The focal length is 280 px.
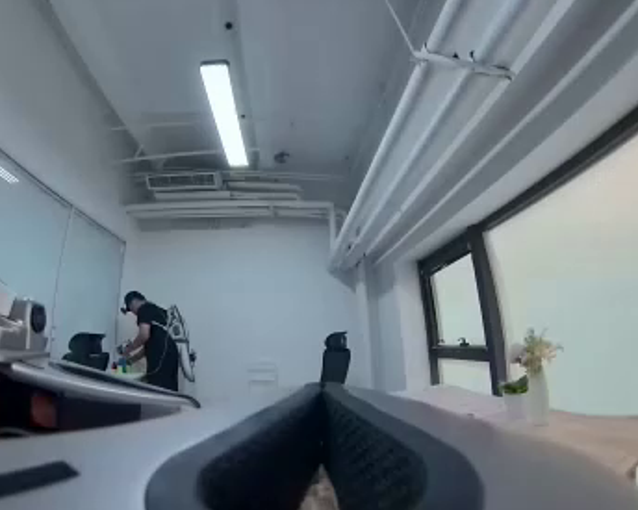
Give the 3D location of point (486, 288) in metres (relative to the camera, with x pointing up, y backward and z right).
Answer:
(-0.229, -1.702, 1.121)

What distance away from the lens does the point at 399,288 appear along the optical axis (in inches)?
105.11

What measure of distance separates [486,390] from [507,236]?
1.105 metres

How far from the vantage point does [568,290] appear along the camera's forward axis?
1.128 metres

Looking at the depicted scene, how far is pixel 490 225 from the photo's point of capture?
5.582ft

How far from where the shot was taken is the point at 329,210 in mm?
3508

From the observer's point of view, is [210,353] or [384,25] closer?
[384,25]

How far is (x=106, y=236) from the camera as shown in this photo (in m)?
2.923

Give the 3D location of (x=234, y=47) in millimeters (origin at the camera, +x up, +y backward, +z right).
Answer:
(1756, -1992, -723)

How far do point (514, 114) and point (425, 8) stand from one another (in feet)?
3.858

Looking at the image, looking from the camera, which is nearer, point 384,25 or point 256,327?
point 384,25

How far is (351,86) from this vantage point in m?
2.347

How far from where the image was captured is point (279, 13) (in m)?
1.655

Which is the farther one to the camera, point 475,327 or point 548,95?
point 475,327

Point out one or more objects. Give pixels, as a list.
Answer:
- table [599, 433]

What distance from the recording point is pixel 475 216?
5.468 ft

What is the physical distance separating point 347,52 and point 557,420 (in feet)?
8.770

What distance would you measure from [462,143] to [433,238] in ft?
2.913
